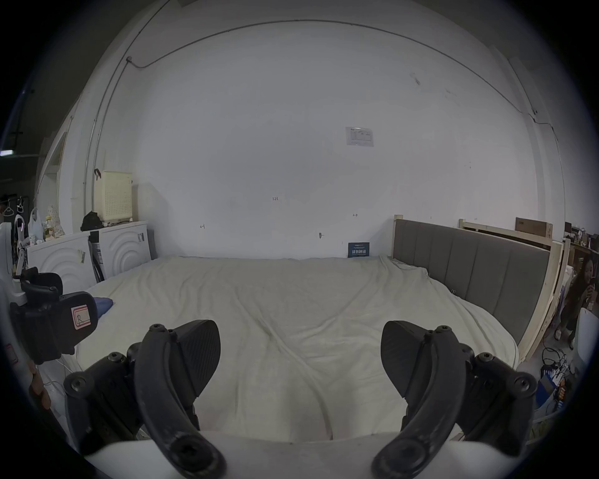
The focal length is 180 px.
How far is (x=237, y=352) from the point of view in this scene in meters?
0.41

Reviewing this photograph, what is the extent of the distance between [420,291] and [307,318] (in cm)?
50.8

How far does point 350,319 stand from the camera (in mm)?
547

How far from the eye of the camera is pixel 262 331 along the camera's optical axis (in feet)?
1.66

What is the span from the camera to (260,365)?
37.2 cm

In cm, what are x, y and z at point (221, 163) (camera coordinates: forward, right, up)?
(126.7, -63.6, 61.9)

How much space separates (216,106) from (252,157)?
2.166ft

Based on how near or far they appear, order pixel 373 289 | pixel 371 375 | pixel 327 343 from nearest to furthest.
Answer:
pixel 371 375 → pixel 327 343 → pixel 373 289

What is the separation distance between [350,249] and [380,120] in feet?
3.68

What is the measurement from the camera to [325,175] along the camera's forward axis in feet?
4.16

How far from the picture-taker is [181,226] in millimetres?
1365

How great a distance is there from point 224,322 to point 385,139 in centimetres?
160.2

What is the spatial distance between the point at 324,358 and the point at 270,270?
71.1cm

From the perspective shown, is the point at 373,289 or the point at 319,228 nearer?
the point at 373,289

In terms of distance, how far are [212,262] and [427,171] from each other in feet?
6.26

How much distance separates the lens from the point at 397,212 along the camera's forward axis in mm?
1288

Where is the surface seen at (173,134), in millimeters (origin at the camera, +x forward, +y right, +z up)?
(1212, -1193, 1001)

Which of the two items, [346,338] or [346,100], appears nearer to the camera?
[346,338]

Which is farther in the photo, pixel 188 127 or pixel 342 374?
pixel 188 127

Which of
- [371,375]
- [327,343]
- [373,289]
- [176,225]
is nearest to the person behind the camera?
[371,375]

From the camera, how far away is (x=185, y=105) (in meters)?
1.16

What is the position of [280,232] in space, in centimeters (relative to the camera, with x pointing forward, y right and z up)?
(134.5, -14.8, 5.6)

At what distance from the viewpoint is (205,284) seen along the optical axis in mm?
809
